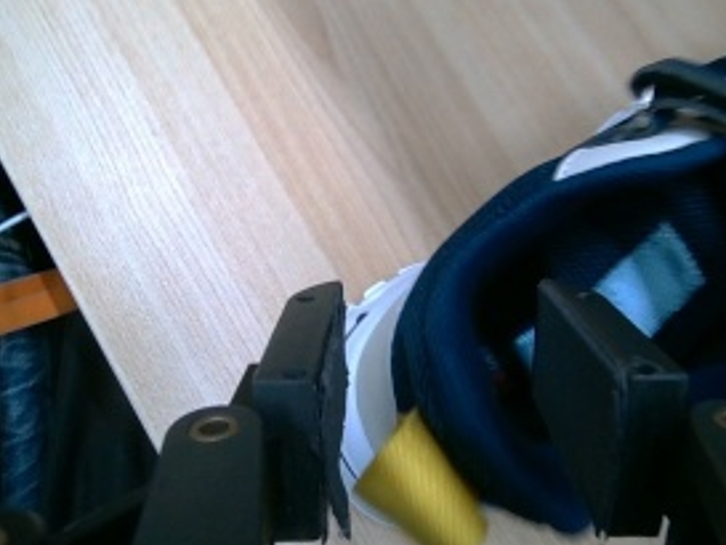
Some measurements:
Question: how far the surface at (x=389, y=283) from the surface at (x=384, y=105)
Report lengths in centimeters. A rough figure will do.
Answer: ~7 centimeters

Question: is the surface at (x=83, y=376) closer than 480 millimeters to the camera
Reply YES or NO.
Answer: YES

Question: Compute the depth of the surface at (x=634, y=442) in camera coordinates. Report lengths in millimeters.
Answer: ~68 millimeters

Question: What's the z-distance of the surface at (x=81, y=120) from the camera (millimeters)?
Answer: ~216 millimeters

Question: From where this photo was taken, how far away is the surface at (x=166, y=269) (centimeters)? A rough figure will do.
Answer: ~21 centimeters

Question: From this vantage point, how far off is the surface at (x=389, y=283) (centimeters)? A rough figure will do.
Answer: ~19 centimeters

